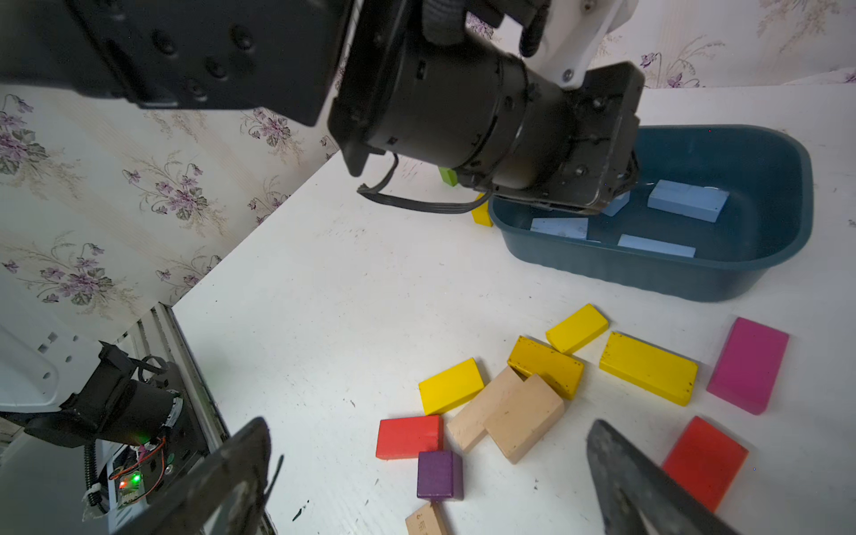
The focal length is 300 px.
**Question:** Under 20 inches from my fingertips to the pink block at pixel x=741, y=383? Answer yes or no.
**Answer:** Yes.

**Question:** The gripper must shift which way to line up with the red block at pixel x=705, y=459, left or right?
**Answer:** Right.

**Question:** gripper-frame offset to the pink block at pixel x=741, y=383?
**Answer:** Right by 8.7 inches; down by 3.1 inches; forward by 3.8 inches.

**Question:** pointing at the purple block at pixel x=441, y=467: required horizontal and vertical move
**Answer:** Right by 0.3 inches; down by 5.9 inches.

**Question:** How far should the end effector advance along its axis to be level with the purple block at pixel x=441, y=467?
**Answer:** 3.3 inches.

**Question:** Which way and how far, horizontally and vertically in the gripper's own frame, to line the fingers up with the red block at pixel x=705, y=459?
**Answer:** Right by 7.1 inches; down by 4.2 inches.

